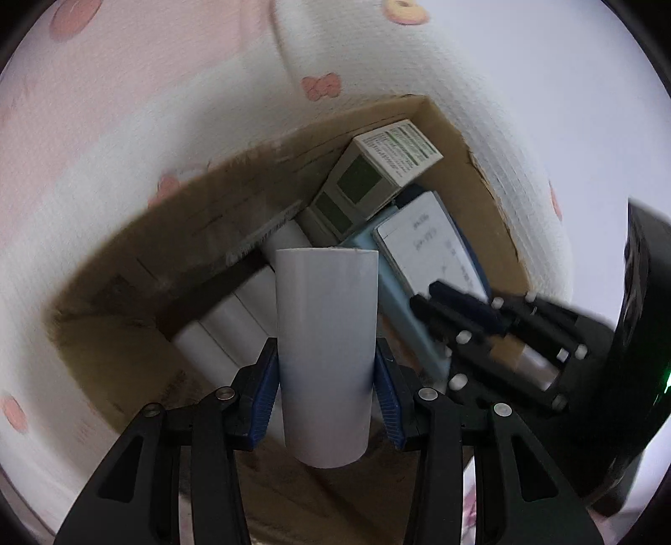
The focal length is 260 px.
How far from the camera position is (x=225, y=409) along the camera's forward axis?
6.9cm

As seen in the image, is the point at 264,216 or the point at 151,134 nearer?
the point at 264,216

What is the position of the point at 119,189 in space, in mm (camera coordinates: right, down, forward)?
(-243, -102, 206)

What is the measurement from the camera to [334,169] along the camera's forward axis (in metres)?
0.187

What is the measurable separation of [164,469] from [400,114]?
0.827ft

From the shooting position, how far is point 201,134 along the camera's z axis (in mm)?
255

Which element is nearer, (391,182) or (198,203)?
(198,203)

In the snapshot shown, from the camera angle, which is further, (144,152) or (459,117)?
(144,152)

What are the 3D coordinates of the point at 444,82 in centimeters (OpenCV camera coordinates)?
(10.3, -18.0, 16.8)

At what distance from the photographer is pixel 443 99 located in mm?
178

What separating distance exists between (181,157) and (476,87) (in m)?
0.325

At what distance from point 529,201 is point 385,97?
0.588 ft

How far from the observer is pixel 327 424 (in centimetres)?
9.3

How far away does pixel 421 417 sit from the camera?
70mm

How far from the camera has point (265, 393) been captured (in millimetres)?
86

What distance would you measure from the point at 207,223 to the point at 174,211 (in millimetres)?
32

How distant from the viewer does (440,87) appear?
0.173 metres
